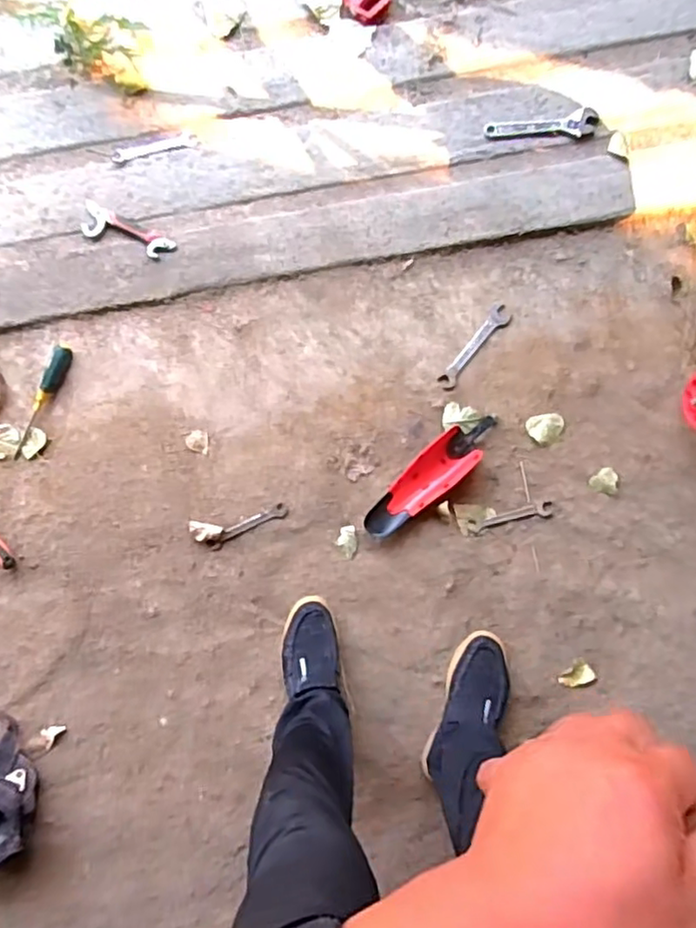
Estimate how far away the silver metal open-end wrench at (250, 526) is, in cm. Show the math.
Edges: (207, 545), (288, 508)
Real size parallel to the image plane ≈ 16.1 cm
Size in the image = √((288 − 207)² + (545 − 508)²) = 89 px
Focal length ≈ 630 px
Depth = focal length × real size ÷ size in the image = 630 × 16.1 ÷ 89 = 114.0 cm
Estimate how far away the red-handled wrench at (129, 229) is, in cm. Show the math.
Edges: (85, 205), (176, 250)
Real size parallel to the image plane ≈ 18.0 cm
Size in the image = √((176 − 85)² + (250 − 205)²) = 102 px
Depth = focal length × real size ÷ size in the image = 630 × 18.0 ÷ 102 = 111.2 cm
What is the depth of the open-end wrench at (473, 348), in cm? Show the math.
Edges: (505, 309), (443, 388)
Real size parallel to the image plane ≈ 18.2 cm
Size in the image = √((505 − 443)² + (388 − 309)²) = 100 px
Depth = focal length × real size ÷ size in the image = 630 × 18.2 ÷ 100 = 114.7 cm
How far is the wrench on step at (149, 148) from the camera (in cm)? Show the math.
Edges: (111, 159), (197, 138)
Real size parallel to the image plane ≈ 15.7 cm
Size in the image = √((197 − 111)² + (159 − 138)²) = 89 px
Depth = focal length × real size ÷ size in the image = 630 × 15.7 ÷ 89 = 111.1 cm
